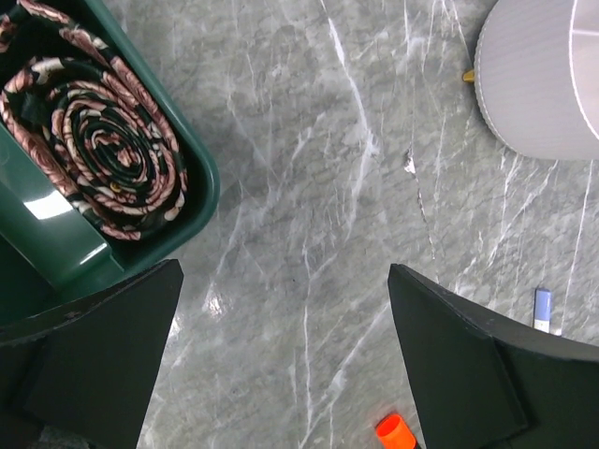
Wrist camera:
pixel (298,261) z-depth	28.1cm
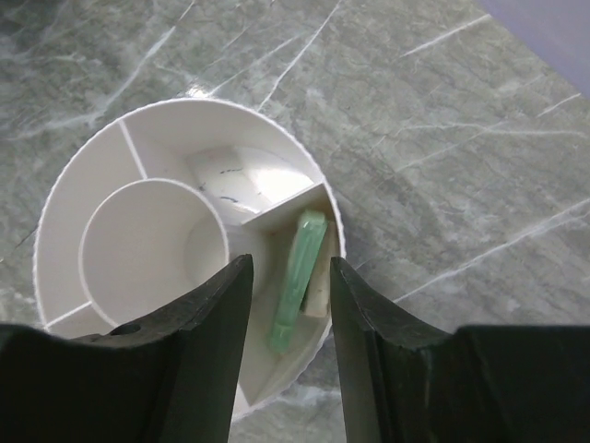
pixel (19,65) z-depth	29.6cm
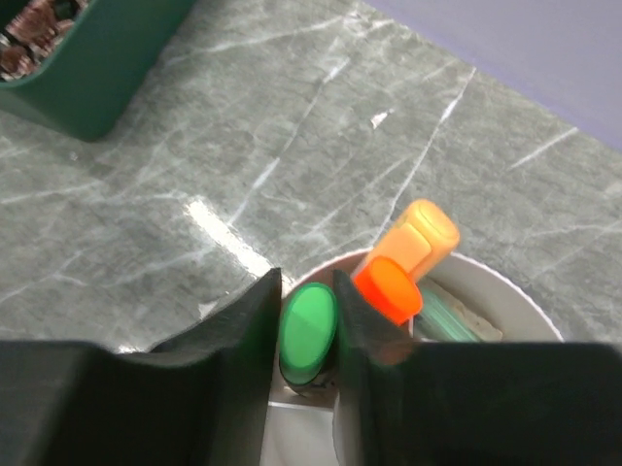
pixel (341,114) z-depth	31.2cm
